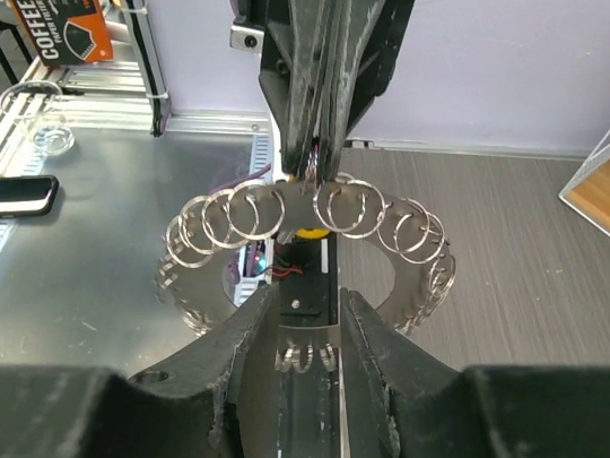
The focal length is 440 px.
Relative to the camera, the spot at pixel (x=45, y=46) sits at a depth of 0.856 metres.
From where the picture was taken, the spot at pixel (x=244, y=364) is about 0.083 metres away.
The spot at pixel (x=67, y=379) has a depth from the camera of 0.034 metres.
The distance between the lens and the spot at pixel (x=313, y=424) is 0.501 metres.
